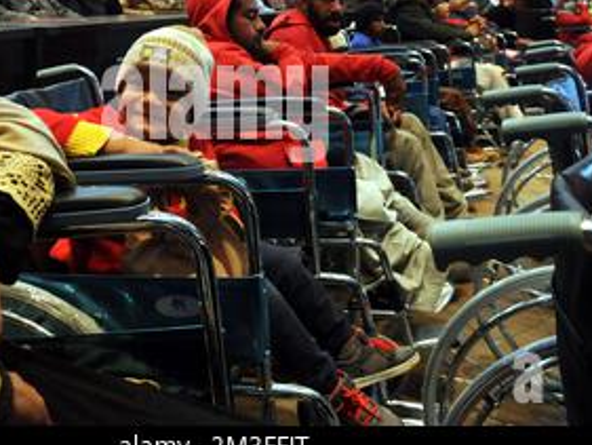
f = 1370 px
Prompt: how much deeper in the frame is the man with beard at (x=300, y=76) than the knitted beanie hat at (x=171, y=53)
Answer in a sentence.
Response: The man with beard at (x=300, y=76) is 2.3 feet farther back.

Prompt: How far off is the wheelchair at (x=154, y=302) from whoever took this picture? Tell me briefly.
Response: Maybe 8.3 feet.

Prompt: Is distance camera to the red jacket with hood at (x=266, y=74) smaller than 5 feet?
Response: No

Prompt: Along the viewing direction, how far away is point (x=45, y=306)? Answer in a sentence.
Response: The depth is 8.1 feet.

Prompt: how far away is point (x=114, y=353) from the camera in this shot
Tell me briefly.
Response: About 7.8 feet.

